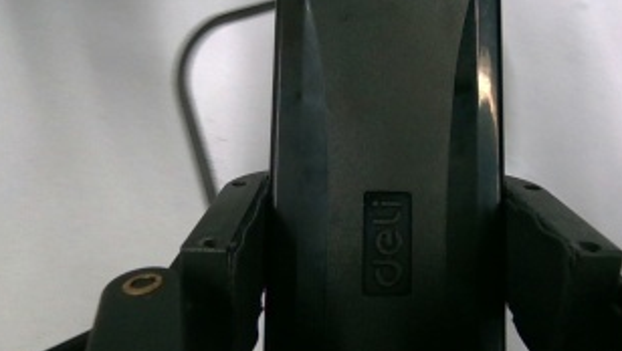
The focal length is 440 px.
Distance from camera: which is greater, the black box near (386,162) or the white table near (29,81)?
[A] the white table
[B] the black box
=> [A]
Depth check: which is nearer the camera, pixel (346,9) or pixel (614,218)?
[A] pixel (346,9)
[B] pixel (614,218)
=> [A]
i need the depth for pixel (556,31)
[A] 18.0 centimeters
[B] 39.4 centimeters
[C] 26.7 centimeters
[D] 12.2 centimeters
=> [D]
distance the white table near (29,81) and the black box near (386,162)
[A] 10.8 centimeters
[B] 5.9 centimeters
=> [A]
